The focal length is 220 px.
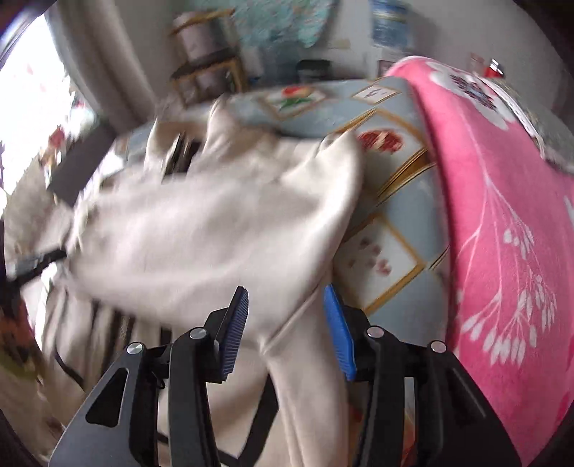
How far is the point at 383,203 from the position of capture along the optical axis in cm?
18.8

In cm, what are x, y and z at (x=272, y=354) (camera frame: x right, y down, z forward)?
(-0.8, 7.8, 13.3)

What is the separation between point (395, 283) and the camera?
0.152 metres

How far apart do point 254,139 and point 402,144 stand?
19.2 cm

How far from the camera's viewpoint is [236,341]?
0.088m

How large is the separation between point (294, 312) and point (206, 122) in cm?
32.2

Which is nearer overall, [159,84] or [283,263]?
[283,263]

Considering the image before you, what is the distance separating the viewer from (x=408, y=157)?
20.6cm

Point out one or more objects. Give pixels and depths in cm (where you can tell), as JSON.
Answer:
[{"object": "pink floral blanket", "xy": [503, 215]}, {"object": "sweatshirt", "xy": [216, 222], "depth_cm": 19.2}]

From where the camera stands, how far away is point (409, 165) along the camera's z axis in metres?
0.201

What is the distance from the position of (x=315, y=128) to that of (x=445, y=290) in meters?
0.259

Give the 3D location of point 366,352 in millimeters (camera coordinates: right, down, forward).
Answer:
(31, 43, 70)

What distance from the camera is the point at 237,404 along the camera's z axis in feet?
0.418

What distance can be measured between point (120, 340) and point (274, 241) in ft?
0.631

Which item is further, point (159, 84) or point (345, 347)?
point (159, 84)

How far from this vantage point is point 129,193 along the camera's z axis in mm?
272

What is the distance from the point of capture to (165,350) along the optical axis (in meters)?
0.071

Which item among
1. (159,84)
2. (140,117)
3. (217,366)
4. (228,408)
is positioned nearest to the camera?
(217,366)
